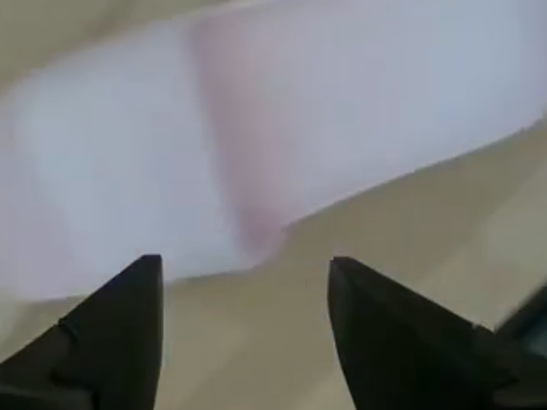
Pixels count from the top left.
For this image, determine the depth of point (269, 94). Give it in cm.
23.3 cm
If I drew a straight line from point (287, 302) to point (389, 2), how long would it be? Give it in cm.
14.0 cm
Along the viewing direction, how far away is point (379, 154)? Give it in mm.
244 mm
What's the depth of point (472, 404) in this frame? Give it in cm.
6.4 cm
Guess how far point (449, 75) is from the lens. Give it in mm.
236 mm
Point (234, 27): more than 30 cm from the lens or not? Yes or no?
no
